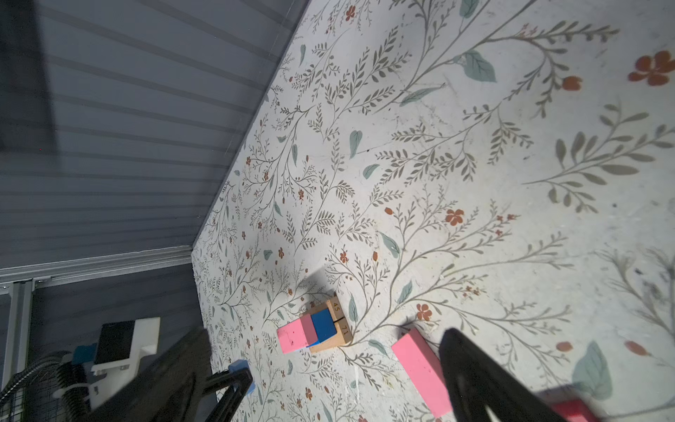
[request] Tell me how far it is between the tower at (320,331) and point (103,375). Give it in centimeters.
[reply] Around 20.5 cm.
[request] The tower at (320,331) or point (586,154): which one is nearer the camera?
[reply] Point (586,154).
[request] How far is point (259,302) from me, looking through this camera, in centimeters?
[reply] Around 46.0 cm.
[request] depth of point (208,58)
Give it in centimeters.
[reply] Around 37.3 cm.
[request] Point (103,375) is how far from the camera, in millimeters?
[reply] Around 212 mm.
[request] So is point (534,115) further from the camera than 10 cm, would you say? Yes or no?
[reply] Yes.
